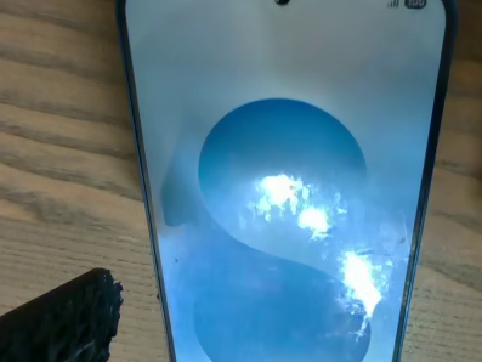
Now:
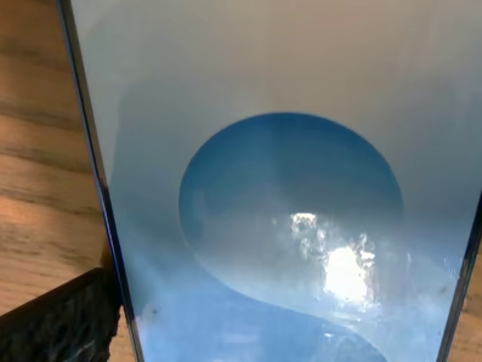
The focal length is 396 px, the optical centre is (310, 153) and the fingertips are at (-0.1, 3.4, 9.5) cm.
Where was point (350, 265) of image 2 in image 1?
[322, 219]
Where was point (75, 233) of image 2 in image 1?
[99, 204]
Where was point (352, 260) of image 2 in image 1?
[327, 215]
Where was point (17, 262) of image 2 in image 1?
[55, 230]
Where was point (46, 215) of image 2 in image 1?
[77, 190]
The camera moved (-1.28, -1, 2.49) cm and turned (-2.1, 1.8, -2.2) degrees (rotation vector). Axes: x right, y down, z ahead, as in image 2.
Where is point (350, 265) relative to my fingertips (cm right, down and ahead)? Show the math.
Match in image 1: (322, 219)
Lens distortion: small
Without the rotation = (322, 219) rotated by (2.1, -1.8, 2.2) degrees = (307, 204)
Disparity in y = 204 - 265 = -61 px
Pixels from centre = 204 - 153 = 51 px
Depth = (focal length * move down - pixels from centre * move ahead) / disparity = (396 * (-1) - 51 * 2.49) / (-61) = (-396 - 126.99) / (-61) = -522.99 / (-61) = 8.6 cm
Right of the camera = (x - centre x) * depth / focal length = (350 - 310) * 8.6 / 396 = 0.9 cm
Down from the camera = (y - centre y) * depth / focal length = (265 - 153) * 8.6 / 396 = 2.4 cm
From the fingertips = (right, down, depth) - fingertips = (0.9, 2.4, 8.6) - (-0.1, 3.4, 9.5) = (1.0, -1.0, -0.9) cm
Is that point where the fingertips would close? maybe
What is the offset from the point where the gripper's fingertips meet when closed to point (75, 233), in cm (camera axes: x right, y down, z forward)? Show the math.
Match in image 1: (99, 204)
Lens distortion: small
Without the rotation = (99, 204) rotated by (2.1, -1.8, 2.2) degrees = (82, 182)
Disparity in y = 182 - 233 = -51 px
Pixels from centre = 182 - 153 = 29 px
Depth = (focal length * move down - pixels from centre * move ahead) / disparity = (396 * (-1) - 29 * 2.49) / (-51) = (-396 - 72.21) / (-51) = -468.21 / (-51) = 9.2 cm
Right of the camera = (x - centre x) * depth / focal length = (75 - 310) * 9.2 / 396 = -5.5 cm
Down from the camera = (y - centre y) * depth / focal length = (233 - 153) * 9.2 / 396 = 1.9 cm
From the fingertips = (right, down, depth) - fingertips = (-5.5, 1.9, 9.2) - (-0.1, 3.4, 9.5) = (-5.4, -1.5, -0.3) cm
Is that point where the fingertips would close? no
